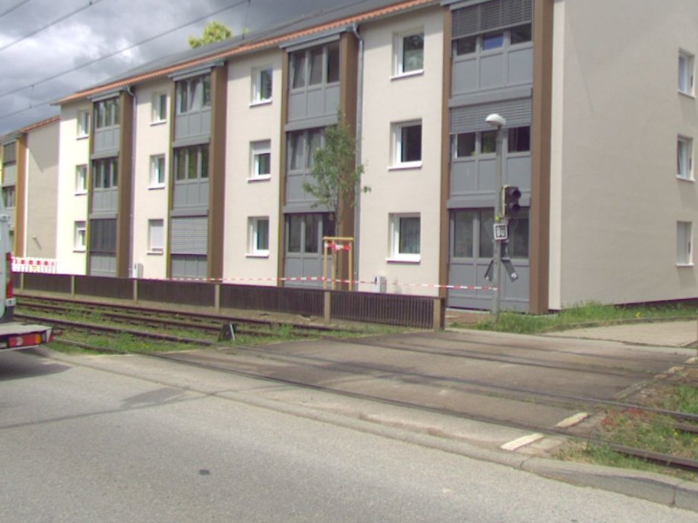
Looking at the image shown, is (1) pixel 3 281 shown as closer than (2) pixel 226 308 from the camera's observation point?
Yes

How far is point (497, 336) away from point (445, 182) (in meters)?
7.71

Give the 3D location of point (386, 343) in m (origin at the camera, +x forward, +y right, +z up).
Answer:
(11.84, 0.59, -1.22)

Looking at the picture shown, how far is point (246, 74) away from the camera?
2755cm

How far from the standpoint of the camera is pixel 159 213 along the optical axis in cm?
3191

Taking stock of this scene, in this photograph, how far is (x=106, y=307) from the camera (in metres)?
21.0

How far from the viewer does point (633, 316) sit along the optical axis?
1812 centimetres

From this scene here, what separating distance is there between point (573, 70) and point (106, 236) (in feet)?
75.0

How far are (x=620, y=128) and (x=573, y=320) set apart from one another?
694 cm

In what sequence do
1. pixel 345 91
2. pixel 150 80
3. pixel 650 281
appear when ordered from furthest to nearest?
pixel 150 80
pixel 345 91
pixel 650 281

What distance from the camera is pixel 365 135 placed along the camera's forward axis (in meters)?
23.0

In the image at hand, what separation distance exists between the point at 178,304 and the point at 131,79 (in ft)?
59.5

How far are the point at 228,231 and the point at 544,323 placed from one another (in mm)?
16002

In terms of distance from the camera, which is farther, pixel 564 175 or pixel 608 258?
pixel 608 258

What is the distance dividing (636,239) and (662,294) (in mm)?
2233

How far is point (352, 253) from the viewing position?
23376mm

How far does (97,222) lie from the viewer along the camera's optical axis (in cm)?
3524

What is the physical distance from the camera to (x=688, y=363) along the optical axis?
31.4 ft

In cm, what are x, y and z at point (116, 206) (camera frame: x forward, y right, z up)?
(3388, -1003, 234)

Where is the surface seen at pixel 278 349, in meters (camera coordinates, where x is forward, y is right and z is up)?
(11.09, -0.99, -1.22)

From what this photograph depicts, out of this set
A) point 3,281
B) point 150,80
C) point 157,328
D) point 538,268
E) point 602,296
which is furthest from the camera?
point 150,80

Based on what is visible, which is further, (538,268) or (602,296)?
(602,296)

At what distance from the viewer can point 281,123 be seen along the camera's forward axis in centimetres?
2528
